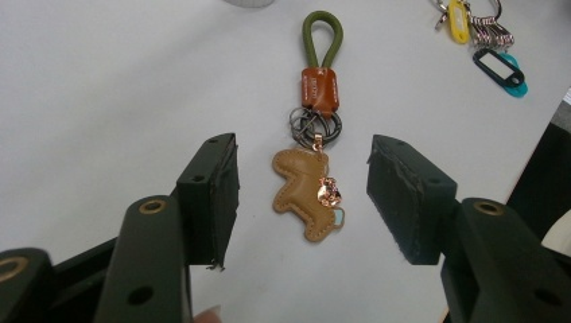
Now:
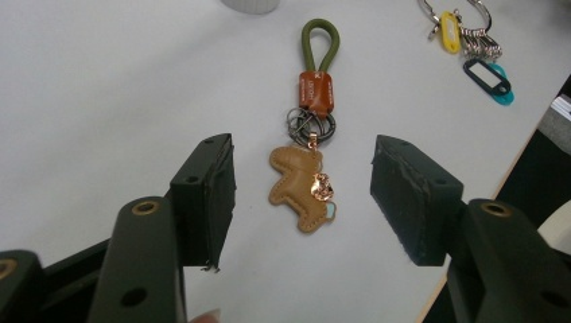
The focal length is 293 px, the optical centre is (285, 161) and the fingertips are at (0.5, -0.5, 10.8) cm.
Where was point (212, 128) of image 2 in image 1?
[210, 131]
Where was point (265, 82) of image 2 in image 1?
[266, 80]
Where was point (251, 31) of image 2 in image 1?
[249, 26]
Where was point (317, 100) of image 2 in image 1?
[321, 98]
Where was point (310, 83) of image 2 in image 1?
[313, 81]
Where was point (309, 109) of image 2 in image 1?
[312, 109]
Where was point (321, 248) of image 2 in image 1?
[328, 256]
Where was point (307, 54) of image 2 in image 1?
[309, 49]
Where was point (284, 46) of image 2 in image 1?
[284, 41]
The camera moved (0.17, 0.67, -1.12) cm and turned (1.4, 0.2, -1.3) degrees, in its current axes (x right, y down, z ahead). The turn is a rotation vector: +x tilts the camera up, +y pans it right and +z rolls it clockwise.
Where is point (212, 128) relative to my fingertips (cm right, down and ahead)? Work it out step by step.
In image 1: (210, 131)
Lens distortion: small
With the camera's turn undone = (210, 131) rotated by (-1.4, -0.2, 1.3) degrees = (210, 136)
Shift in y = 136 - 128 = 8 px, too small to triangulate
Depth ≈ 19.5 cm
Right of the camera = (x - centre x) × depth / focal length = (212 - 285) × 19.5 / 293 = -4.9 cm
Down from the camera = (y - centre y) × depth / focal length = (128 - 161) × 19.5 / 293 = -2.2 cm
From the fingertips = (right, down, depth) - fingertips = (-4.9, -2.2, 19.5) - (0.5, -0.5, 10.8) = (-5.4, -1.7, 8.7) cm
Would the fingertips close on that exact spot? no
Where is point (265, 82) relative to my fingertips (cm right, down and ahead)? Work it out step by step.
In image 1: (266, 80)
Lens distortion: small
With the camera's turn undone = (266, 80) rotated by (-1.4, -0.2, 1.3) degrees = (267, 87)
Shift in y = 87 - 82 = 5 px, too small to triangulate
Depth ≈ 22.3 cm
Right of the camera = (x - centre x) × depth / focal length = (265 - 285) × 22.3 / 293 = -1.5 cm
Down from the camera = (y - centre y) × depth / focal length = (82 - 161) × 22.3 / 293 = -6.0 cm
From the fingertips = (right, down, depth) - fingertips = (-1.5, -6.0, 22.3) - (0.5, -0.5, 10.8) = (-2.0, -5.5, 11.5) cm
Would the fingertips close on that exact spot? no
